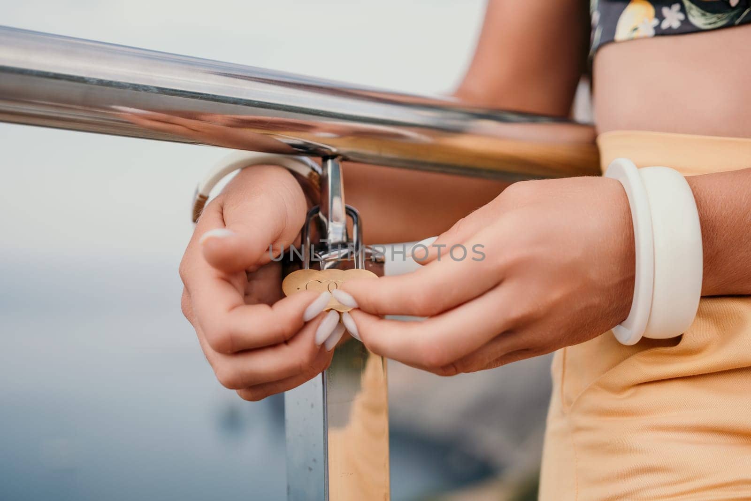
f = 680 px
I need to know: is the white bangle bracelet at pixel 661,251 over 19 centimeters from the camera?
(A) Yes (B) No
A
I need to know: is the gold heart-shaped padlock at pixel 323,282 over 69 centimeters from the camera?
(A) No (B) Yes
A
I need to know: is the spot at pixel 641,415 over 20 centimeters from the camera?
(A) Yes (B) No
A
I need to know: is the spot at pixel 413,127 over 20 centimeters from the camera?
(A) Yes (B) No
A
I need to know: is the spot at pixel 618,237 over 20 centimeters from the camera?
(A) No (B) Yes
B
